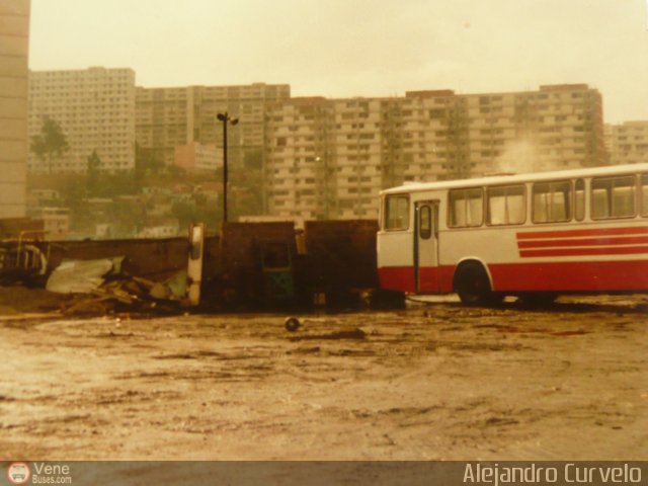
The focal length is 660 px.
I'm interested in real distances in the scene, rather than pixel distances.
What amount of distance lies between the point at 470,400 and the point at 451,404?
25 cm

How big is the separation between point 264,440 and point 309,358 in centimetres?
363

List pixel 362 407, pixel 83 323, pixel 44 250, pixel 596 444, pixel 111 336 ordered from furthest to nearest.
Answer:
pixel 44 250, pixel 83 323, pixel 111 336, pixel 362 407, pixel 596 444

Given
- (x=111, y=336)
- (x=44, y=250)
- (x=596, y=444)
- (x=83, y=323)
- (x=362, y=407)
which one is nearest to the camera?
(x=596, y=444)

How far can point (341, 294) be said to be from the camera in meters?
19.2

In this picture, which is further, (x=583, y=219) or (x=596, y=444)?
(x=583, y=219)

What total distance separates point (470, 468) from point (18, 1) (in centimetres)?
5507

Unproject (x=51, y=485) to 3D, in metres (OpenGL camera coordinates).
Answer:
(-1.61, -1.43, -3.90)

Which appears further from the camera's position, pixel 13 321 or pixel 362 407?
pixel 13 321

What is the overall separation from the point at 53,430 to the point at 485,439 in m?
3.24

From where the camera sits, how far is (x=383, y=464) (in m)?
4.22

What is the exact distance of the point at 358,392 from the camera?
6305 mm

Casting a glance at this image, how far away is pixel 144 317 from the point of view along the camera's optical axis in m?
14.6

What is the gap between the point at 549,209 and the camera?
559 inches

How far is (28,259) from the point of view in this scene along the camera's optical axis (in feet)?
63.4

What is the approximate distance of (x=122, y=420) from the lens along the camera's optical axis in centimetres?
534

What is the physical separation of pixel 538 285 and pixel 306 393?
29.8 feet

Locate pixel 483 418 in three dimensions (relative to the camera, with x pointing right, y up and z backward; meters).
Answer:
(1.28, -1.41, -5.30)

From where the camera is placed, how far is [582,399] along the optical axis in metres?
5.94

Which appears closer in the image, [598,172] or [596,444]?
[596,444]

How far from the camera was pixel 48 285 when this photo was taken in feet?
60.9

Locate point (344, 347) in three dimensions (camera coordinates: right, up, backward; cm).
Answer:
(29, -147, -930)

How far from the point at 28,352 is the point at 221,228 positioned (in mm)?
9513
